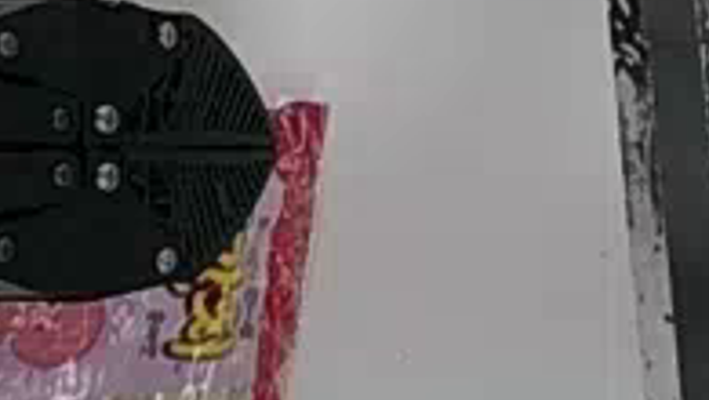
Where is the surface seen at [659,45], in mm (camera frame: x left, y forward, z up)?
(-866, 2119, 439)

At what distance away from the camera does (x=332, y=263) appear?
0.375 metres

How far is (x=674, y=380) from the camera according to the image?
6.328 feet

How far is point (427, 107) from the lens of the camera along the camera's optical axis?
0.426m

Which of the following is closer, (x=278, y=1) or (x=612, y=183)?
(x=278, y=1)

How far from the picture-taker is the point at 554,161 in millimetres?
489

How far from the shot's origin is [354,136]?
39.3cm

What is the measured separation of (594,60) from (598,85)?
0.018 meters

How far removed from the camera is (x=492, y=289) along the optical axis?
0.439 m

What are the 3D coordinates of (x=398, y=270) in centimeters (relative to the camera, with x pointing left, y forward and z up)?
(-2.3, 39.9, -3.5)

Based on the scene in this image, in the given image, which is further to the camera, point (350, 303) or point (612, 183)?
point (612, 183)

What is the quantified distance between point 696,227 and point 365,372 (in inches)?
77.91

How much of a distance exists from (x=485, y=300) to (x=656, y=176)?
1730 millimetres

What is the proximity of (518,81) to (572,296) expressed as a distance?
0.455 ft

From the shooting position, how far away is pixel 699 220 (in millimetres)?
2129

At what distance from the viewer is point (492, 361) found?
431 mm

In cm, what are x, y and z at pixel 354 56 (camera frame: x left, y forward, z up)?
(-0.1, 39.9, 7.2)

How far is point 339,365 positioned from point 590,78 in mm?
280

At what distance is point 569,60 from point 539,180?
9.5 centimetres

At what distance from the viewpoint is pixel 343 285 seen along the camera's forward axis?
1.239 ft
